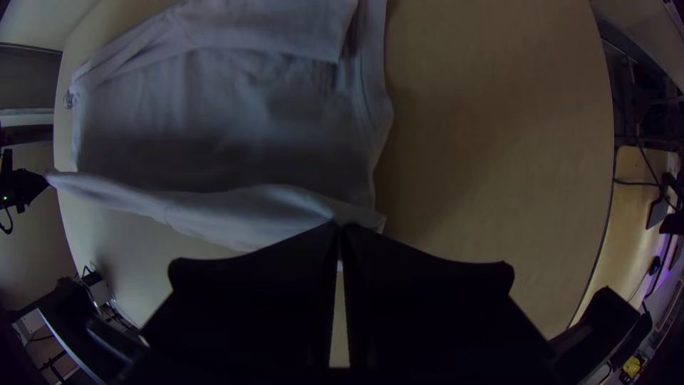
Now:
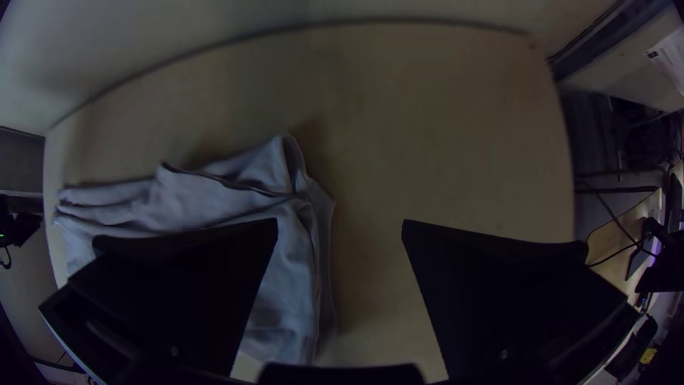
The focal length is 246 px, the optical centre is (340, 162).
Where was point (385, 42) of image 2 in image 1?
out of view
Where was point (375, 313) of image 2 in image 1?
[439, 101]
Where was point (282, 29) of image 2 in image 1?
out of view
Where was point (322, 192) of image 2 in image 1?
out of view
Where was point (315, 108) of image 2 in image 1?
out of view
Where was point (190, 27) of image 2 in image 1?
out of view
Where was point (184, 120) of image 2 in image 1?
out of view
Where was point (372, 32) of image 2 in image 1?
out of view
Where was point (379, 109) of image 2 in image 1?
out of view
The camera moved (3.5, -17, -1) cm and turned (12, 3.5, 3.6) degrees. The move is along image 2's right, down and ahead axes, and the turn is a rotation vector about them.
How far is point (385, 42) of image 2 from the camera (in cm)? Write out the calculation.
In image 1: out of view, so can't triangulate
Depth by eye ~ 24.8 cm
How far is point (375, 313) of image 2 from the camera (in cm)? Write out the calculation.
In image 1: (439, 101)
Lens distortion: too large to triangulate
Depth by eye ~ 21.5 cm
